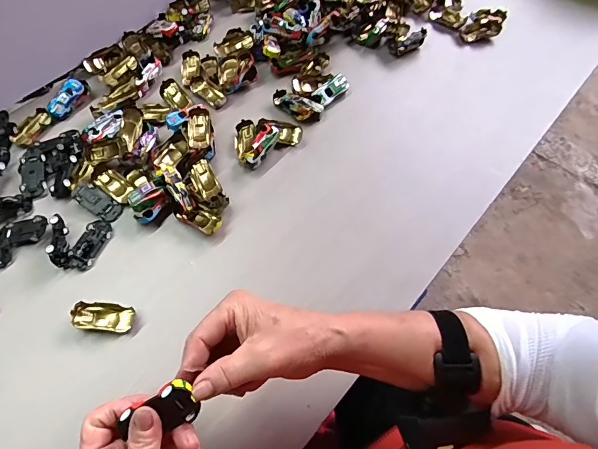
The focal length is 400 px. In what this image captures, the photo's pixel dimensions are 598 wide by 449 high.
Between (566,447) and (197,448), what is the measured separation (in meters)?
0.234

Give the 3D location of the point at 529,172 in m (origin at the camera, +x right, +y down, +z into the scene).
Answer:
(0.794, -0.184, 1.487)

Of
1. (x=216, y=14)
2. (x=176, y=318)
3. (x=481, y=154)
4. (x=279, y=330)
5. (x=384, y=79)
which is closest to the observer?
(x=279, y=330)

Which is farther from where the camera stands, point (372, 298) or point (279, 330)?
point (372, 298)

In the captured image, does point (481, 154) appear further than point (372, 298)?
Yes

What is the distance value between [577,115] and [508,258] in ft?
2.446

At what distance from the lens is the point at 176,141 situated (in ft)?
1.684

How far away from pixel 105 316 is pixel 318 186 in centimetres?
30.8

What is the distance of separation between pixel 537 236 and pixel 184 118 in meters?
1.278

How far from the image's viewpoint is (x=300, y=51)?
64.2 cm

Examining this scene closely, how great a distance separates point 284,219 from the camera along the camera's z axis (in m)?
0.521

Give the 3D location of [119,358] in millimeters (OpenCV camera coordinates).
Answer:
(-188, 139, 405)

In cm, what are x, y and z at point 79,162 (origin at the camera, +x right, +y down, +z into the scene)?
(-28.9, -8.1, 49.9)

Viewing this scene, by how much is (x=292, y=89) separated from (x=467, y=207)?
29.2 cm

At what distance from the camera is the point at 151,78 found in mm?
577

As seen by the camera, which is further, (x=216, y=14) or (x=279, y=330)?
(x=216, y=14)

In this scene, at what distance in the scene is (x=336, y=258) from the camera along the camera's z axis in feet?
1.732

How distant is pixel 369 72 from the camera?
0.632m

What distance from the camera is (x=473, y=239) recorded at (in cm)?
134.7

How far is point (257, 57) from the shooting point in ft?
2.014

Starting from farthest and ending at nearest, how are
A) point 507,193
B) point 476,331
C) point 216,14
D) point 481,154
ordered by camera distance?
point 507,193
point 216,14
point 481,154
point 476,331

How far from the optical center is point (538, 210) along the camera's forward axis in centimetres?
144.9

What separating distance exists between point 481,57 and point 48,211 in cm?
68.7
